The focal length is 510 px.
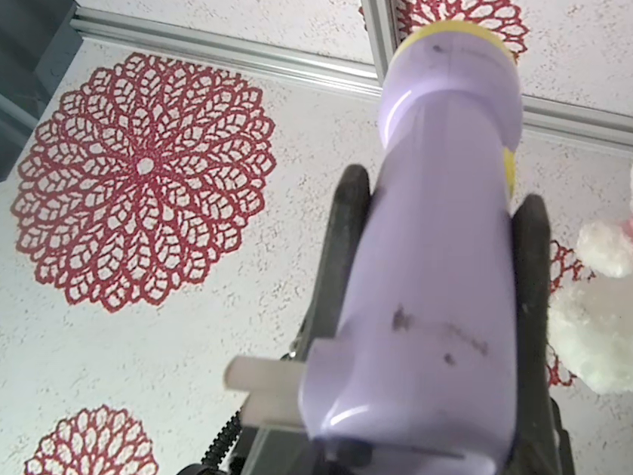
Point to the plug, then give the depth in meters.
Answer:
(346, 387), 0.084 meters

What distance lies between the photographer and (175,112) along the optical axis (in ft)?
2.624

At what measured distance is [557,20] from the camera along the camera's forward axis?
48.8 centimetres

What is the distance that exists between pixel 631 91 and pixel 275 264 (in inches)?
19.53

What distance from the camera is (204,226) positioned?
2.424 feet

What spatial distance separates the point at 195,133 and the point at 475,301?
2.429 ft

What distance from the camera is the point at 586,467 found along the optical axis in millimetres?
541

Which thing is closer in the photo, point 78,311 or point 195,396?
point 195,396

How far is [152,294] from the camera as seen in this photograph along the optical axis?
0.730m

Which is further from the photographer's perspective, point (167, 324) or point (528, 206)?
point (167, 324)

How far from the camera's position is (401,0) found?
55.3 cm

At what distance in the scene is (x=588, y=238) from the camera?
0.445 m

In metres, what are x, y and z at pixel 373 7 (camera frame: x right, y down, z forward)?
(0.065, -0.239, 0.542)

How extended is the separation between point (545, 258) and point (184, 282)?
0.659 meters

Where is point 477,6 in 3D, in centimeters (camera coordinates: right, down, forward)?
(17.8, -23.9, 51.8)

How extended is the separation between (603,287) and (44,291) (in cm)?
70.4

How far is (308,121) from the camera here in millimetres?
745

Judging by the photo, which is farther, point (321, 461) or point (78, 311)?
point (78, 311)
